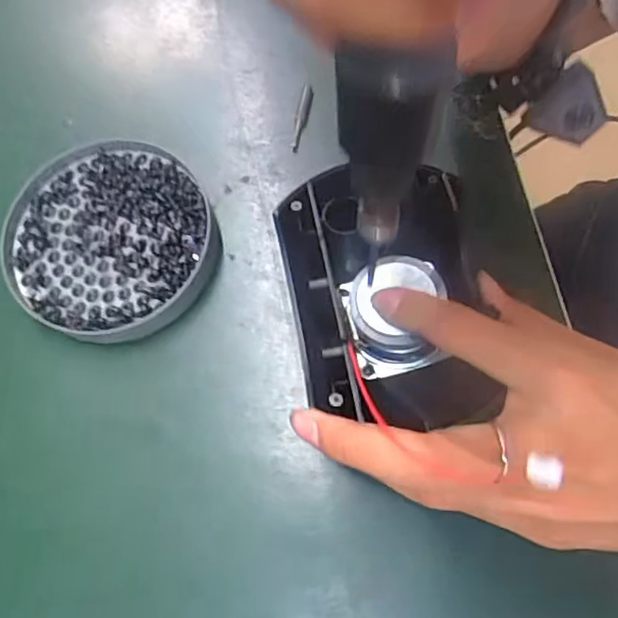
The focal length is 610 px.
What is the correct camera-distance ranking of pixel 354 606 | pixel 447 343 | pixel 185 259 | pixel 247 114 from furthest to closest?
pixel 247 114
pixel 185 259
pixel 354 606
pixel 447 343

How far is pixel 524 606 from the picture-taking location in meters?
0.273

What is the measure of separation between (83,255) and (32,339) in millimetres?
53

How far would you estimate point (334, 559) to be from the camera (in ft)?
0.961

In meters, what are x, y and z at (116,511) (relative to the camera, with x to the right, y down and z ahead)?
(-0.096, 0.100, 0.309)

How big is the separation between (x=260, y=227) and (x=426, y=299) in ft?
0.425

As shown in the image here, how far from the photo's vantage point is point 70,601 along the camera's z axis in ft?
0.966

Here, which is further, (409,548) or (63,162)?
(63,162)

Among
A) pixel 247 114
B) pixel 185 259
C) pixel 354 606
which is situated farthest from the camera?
pixel 247 114

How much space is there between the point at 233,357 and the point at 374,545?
11.8 centimetres

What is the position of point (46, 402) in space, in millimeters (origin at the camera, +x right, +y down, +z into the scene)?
(-138, 49, 326)

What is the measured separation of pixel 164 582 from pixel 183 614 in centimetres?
1.7

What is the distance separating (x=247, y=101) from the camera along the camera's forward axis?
1.229 ft

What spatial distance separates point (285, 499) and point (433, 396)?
0.297ft

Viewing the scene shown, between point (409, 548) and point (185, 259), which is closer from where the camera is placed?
point (409, 548)

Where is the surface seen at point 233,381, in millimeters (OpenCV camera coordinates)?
(-40, 38, 326)

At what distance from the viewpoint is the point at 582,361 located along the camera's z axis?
21.6 centimetres

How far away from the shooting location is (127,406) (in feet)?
1.069

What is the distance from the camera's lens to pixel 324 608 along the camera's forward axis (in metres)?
0.289

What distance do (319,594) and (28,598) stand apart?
137mm

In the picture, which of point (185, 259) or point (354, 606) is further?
point (185, 259)

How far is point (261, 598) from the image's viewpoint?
29.2 centimetres

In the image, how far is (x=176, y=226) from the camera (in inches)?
13.30
